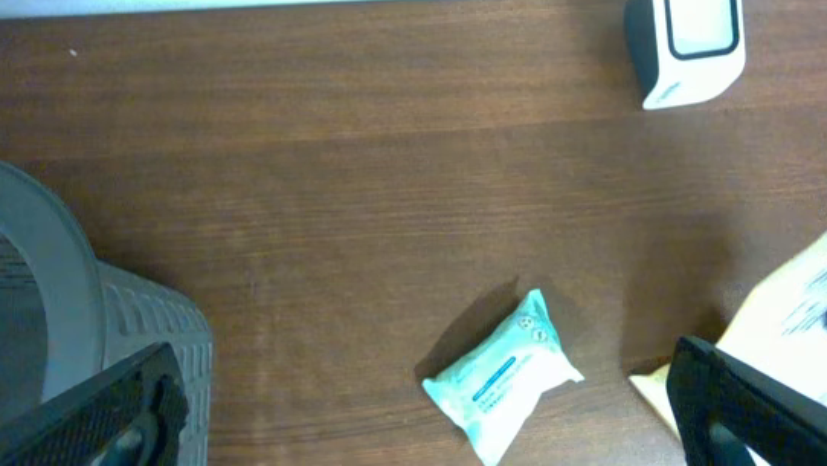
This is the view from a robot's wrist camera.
> With 400 millimeters more along my pointing direction, would I still be short of the teal packet? Return JSON.
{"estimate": false}
> For alignment with the teal packet, is a left correction of the hand required? Return JSON.
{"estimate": false}
> In the eye-in-hand camera, how far vertically is the teal packet from the gripper's approach line in mm? Return JSON. Positive means down.
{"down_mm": 260}
